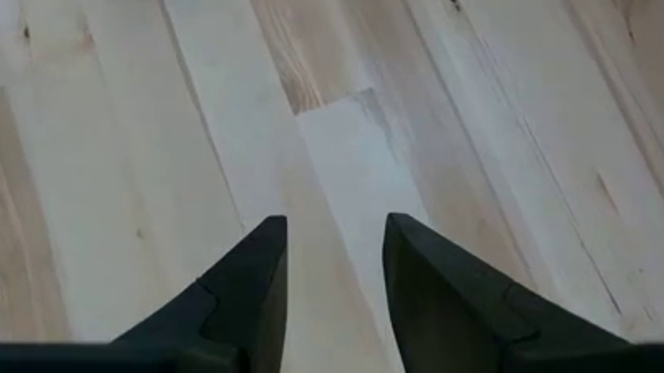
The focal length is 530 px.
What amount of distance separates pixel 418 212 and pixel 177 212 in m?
0.119

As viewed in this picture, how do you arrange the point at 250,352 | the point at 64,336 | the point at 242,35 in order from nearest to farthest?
the point at 250,352 < the point at 64,336 < the point at 242,35

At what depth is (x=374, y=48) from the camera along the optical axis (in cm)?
27.5

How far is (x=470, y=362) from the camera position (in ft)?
0.227

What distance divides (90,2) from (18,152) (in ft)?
0.295

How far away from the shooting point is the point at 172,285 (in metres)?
0.253

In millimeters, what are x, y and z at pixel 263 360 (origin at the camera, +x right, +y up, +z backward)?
(-9, -23, -72)

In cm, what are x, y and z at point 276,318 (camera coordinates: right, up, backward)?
(-0.9, -2.0, -8.3)

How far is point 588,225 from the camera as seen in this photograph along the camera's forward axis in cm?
26.7

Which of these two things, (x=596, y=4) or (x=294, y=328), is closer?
(x=294, y=328)

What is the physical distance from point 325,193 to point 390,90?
63mm

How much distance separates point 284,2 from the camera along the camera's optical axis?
0.277 m

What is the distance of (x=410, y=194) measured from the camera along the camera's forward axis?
26.5 cm

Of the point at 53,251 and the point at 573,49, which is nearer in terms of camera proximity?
the point at 53,251

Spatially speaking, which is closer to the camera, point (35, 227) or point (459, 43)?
point (35, 227)

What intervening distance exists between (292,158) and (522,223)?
0.116 m

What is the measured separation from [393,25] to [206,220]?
141mm

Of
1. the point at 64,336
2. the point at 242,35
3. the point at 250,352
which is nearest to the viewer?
the point at 250,352

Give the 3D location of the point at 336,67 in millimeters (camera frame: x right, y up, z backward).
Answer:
(2, 62, -273)

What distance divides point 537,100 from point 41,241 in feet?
0.854

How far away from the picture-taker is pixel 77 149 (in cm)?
26.0

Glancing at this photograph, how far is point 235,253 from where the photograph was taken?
0.277 feet

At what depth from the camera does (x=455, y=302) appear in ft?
0.236
